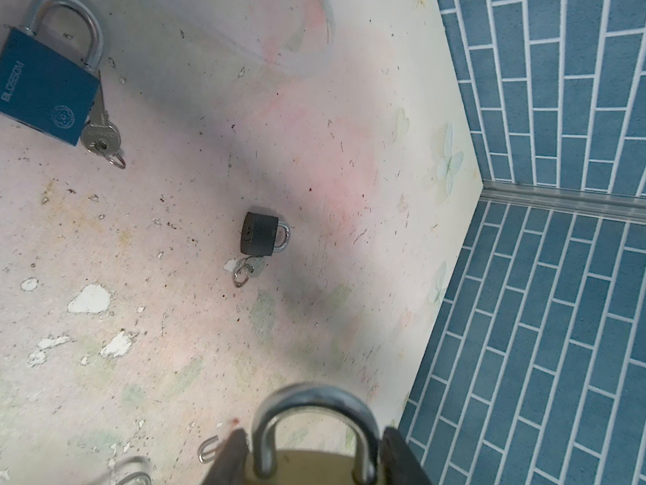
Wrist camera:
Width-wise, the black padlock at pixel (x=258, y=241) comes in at 0.03 m.
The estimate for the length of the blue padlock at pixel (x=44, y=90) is 0.07 m.
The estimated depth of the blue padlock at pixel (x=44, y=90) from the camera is 0.16 m.
